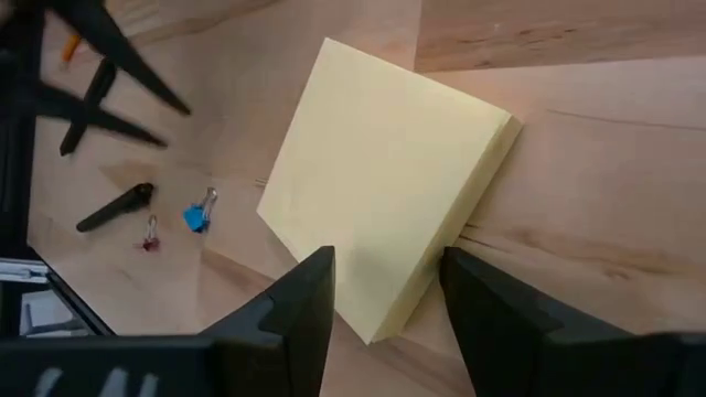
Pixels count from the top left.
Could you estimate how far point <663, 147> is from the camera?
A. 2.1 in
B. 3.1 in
B. 3.1 in
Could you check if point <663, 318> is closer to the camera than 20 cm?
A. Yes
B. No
A. Yes
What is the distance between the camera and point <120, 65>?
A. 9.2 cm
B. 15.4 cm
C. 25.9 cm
B. 15.4 cm
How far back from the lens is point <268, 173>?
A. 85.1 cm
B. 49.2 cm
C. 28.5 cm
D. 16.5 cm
D. 16.5 cm
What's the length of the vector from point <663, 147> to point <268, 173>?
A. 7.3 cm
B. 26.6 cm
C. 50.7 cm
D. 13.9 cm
D. 13.9 cm
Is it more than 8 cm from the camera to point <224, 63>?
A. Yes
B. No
A. Yes
